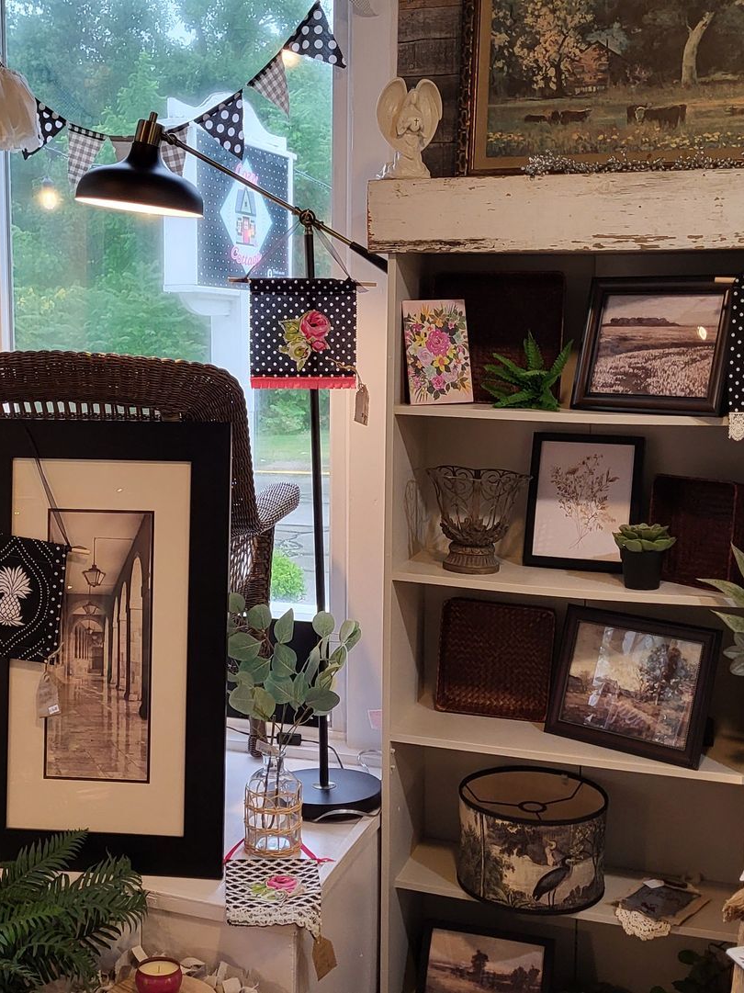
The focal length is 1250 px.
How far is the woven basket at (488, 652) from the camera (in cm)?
227.0
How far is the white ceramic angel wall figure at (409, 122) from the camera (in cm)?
205.1
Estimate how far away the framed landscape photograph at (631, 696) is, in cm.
208.8
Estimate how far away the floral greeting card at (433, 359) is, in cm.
210.7
